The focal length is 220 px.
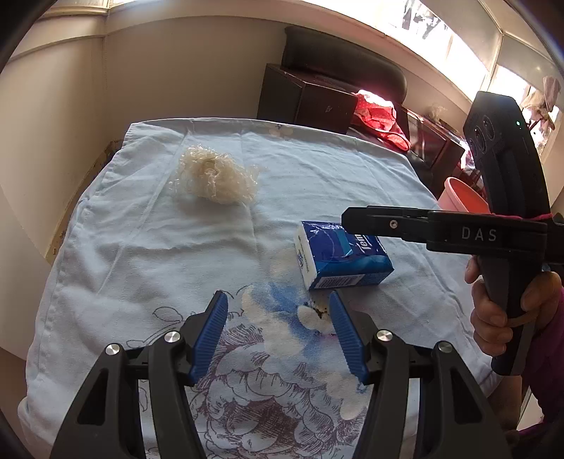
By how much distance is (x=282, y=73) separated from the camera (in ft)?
2.155

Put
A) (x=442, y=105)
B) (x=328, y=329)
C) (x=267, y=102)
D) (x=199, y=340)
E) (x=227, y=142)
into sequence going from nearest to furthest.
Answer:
(x=199, y=340)
(x=328, y=329)
(x=227, y=142)
(x=267, y=102)
(x=442, y=105)

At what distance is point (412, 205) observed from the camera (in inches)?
11.41

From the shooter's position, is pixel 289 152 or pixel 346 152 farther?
pixel 346 152

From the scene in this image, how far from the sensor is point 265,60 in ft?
2.932

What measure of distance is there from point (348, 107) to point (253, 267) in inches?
24.41

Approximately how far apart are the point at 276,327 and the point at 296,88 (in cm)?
65.1

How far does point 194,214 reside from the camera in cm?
19.2

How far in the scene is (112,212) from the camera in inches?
6.65

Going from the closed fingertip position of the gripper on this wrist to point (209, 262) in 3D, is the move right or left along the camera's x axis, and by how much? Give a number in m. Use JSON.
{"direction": "left", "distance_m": 0.055}

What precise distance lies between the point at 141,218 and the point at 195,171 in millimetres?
69

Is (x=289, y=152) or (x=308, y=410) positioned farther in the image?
(x=289, y=152)

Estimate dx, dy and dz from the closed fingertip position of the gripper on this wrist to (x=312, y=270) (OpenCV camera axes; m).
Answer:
(0.023, -0.013, 0.021)

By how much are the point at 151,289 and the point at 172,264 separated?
2.7 centimetres

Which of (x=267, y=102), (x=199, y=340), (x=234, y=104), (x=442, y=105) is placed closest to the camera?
(x=199, y=340)

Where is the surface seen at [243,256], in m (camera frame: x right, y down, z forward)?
(-0.030, 0.013, 0.173)

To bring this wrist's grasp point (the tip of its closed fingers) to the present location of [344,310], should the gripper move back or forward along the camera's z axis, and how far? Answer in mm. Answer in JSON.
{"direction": "back", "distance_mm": 35}

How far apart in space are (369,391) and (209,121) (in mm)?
391

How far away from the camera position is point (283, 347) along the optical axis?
130 mm

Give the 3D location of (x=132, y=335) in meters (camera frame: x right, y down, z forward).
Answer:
(-0.098, 0.063, 0.110)

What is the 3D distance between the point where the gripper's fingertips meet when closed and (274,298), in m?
0.025

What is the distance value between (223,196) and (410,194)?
295 mm

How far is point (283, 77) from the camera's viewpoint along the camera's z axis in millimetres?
649

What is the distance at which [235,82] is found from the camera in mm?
972

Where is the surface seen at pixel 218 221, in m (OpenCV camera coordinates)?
(-0.056, -0.017, 0.192)

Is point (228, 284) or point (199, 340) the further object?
point (228, 284)

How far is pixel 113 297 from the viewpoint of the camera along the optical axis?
4.76 inches
